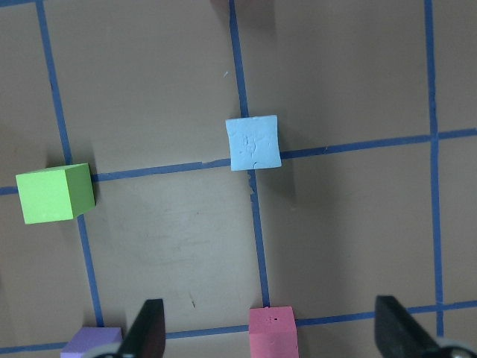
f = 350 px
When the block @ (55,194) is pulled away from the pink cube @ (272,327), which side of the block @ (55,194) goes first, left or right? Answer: left
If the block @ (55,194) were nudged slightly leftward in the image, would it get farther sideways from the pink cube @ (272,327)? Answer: yes
